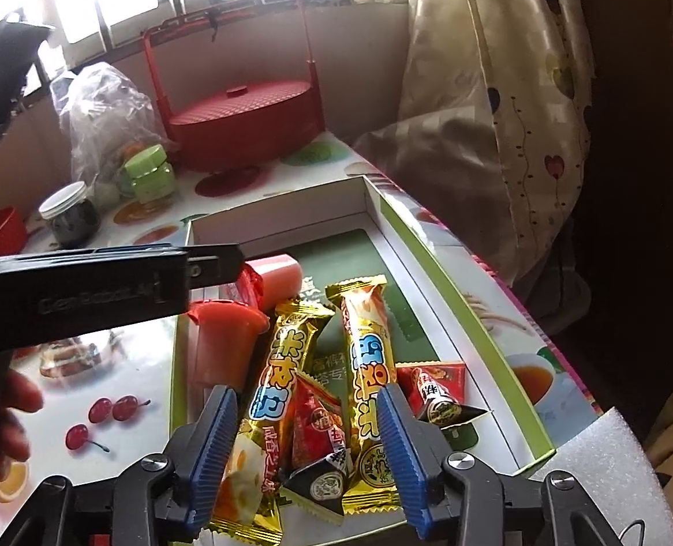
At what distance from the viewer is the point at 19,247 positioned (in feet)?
1.240

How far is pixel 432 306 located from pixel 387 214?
0.257ft

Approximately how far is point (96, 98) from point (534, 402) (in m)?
0.579

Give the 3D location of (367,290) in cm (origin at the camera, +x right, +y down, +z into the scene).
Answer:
(1.7, 1.0, 20.0)

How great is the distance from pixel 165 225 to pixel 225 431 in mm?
307

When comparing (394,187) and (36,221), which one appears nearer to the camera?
(394,187)

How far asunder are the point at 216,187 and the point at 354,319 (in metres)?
0.290

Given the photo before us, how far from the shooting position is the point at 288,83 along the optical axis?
482mm

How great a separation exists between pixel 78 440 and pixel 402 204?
31.9 centimetres

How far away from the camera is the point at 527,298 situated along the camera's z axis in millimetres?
595

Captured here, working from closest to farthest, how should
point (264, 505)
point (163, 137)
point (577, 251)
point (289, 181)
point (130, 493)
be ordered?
point (130, 493) < point (264, 505) < point (289, 181) < point (163, 137) < point (577, 251)

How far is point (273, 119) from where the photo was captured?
1.368 feet

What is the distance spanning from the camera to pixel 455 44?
558 millimetres

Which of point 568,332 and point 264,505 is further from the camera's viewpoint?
point 568,332

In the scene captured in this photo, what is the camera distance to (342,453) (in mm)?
127

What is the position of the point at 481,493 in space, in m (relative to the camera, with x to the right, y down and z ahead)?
(0.034, 0.048, 0.063)

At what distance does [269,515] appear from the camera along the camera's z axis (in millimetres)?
118

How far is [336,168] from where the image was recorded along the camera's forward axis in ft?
1.286

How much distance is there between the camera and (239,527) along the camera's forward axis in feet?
0.375

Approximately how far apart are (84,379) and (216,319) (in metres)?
0.127

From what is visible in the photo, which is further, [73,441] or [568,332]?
[568,332]

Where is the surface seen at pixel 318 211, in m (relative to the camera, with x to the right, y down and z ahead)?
(-0.014, -0.052, 0.296)

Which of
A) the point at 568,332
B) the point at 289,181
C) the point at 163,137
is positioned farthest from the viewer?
the point at 568,332
